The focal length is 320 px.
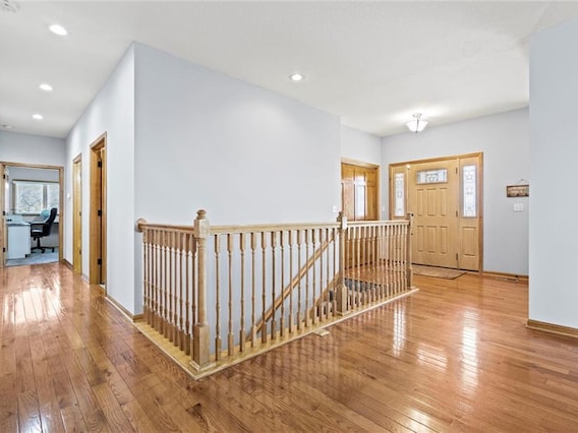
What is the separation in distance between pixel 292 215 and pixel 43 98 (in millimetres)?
3903

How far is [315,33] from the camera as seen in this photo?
287 cm

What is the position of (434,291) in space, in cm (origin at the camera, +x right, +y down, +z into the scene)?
(191, 98, 419)

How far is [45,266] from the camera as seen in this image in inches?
233

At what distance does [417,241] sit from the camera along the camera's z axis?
20.4 ft

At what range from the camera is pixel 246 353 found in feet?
7.48

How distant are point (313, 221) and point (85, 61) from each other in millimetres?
3422

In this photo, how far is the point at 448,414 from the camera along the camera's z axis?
1.63 metres

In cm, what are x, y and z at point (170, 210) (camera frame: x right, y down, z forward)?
(-120, -6, 320)

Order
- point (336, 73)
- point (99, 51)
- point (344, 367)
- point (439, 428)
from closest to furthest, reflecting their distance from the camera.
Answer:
point (439, 428)
point (344, 367)
point (99, 51)
point (336, 73)

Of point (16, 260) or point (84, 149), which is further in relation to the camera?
point (16, 260)

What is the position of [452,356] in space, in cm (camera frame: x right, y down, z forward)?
(117, 100, 228)

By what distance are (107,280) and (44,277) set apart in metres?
2.03

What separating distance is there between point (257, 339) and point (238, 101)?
9.12ft

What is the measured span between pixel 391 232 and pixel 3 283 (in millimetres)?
5418

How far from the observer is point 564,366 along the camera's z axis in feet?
7.05

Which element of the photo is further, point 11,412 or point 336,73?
point 336,73

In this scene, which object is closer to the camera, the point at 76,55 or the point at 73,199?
the point at 76,55

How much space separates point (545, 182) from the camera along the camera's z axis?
2814 mm

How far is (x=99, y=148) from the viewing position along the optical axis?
4245 mm

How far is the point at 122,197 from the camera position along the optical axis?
3237 mm

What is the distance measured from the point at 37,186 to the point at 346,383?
10.2 metres

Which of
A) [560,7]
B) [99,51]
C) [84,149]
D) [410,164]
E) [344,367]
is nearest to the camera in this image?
[344,367]
